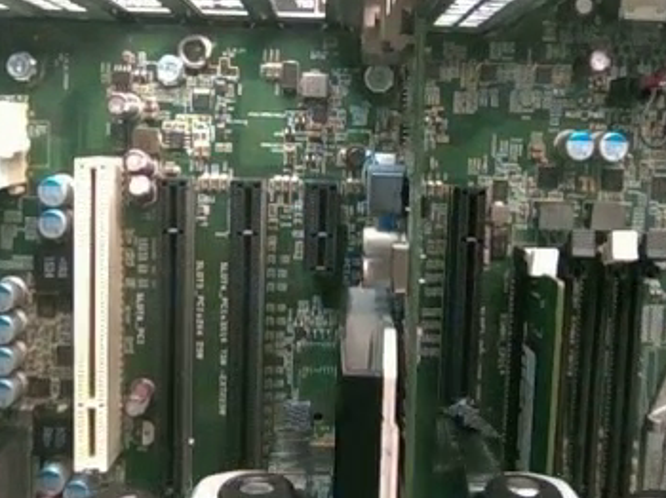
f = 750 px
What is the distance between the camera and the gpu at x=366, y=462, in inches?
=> 5.8 inches
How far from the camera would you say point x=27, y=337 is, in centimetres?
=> 21.7 centimetres
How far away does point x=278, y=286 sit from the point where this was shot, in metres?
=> 0.217 metres
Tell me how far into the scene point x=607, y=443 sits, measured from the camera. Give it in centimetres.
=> 22.3 centimetres
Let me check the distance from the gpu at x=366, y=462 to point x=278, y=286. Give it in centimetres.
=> 8.0 centimetres
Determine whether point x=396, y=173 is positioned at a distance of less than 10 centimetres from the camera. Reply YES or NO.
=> NO
